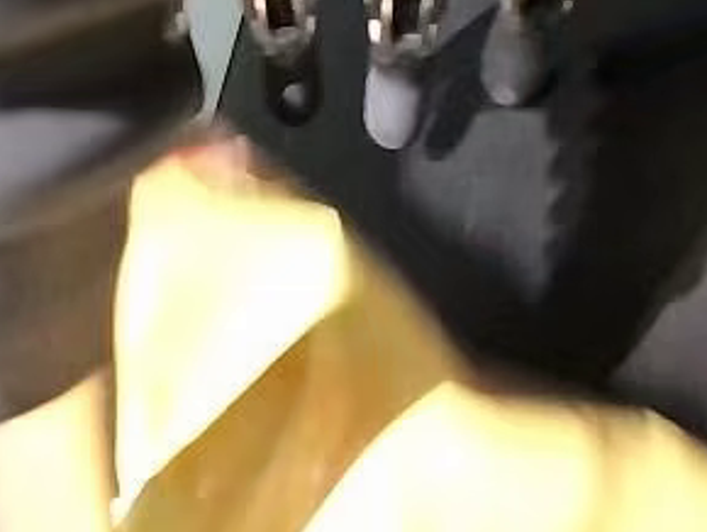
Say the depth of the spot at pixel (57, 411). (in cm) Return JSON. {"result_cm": 8.3}
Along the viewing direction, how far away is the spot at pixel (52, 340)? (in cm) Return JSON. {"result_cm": 7.8}
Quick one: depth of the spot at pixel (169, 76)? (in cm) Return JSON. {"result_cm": 7.1}
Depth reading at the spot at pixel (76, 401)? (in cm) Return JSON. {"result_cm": 8.5}
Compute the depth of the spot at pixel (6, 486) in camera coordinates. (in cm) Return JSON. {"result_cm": 8.3}
